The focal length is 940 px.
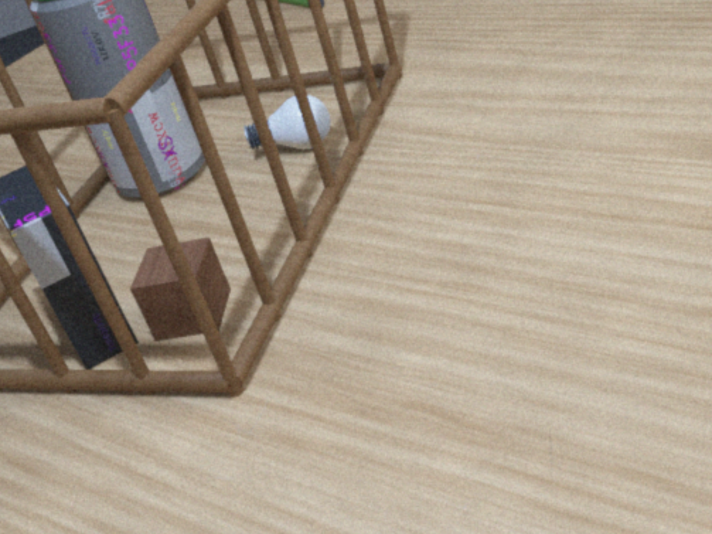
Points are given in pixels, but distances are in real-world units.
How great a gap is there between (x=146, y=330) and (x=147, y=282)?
3.9 cm

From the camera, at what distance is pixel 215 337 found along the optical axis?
0.409 m

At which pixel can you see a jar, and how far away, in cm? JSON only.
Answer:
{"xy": [104, 48], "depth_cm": 54.4}

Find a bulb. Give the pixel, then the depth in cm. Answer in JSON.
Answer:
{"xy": [292, 125], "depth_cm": 58.7}

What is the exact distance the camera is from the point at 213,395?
433mm

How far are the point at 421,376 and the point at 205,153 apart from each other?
0.445ft

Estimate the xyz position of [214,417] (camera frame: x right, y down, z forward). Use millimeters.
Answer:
(-64, 67, 421)

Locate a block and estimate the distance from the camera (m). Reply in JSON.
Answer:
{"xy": [167, 292], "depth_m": 0.459}

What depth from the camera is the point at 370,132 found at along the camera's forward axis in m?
0.592

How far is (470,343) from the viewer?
1.369 ft

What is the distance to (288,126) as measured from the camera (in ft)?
1.930

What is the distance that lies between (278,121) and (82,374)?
0.712ft

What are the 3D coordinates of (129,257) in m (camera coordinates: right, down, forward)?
(-0.134, -0.006, 0.555)

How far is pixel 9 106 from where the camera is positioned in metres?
0.820

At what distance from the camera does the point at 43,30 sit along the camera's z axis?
0.548 meters

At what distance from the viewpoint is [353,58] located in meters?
0.710

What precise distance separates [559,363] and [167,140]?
12.00 inches
